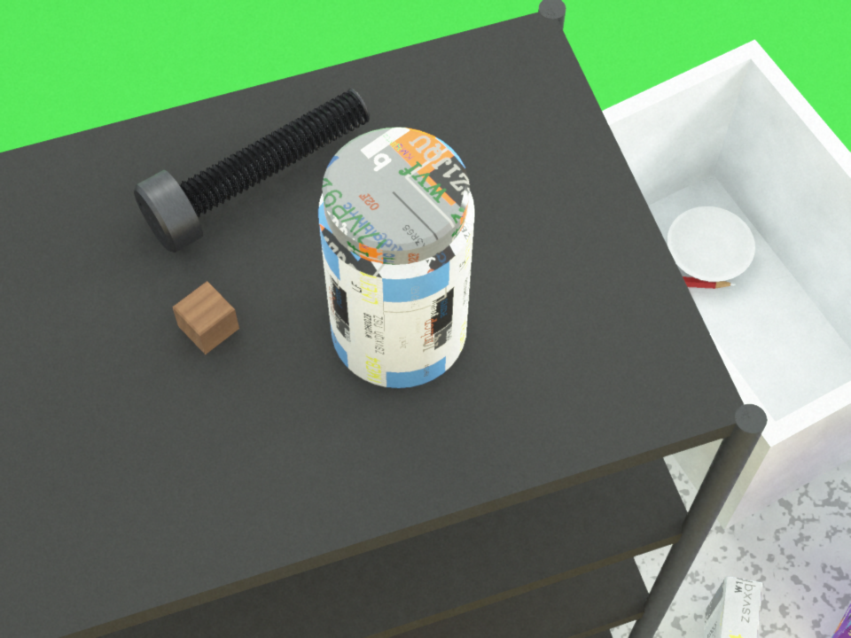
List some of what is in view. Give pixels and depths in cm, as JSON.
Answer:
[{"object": "block", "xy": [206, 317], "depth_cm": 67.3}, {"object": "bowl", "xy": [711, 244], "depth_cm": 125.8}]

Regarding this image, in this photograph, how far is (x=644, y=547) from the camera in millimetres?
806

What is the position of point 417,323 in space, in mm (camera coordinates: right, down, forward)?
(-3, 2, 619)

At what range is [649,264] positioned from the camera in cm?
71.3

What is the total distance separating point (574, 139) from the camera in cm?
74.8

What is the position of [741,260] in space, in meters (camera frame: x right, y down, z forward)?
(0.275, -0.051, 1.243)

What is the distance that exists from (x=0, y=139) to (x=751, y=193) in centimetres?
145.2

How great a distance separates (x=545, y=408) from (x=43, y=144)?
297 mm

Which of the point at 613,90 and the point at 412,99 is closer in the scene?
the point at 412,99

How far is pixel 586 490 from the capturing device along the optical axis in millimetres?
819

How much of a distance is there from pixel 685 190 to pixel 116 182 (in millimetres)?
688

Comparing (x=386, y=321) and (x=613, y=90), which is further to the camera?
(x=613, y=90)

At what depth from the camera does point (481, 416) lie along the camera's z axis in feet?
2.21

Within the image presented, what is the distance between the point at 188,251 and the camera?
2.345ft

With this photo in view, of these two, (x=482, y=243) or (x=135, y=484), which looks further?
(x=482, y=243)

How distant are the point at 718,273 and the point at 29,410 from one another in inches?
28.59

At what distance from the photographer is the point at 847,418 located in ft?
3.44

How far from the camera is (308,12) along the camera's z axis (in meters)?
2.44
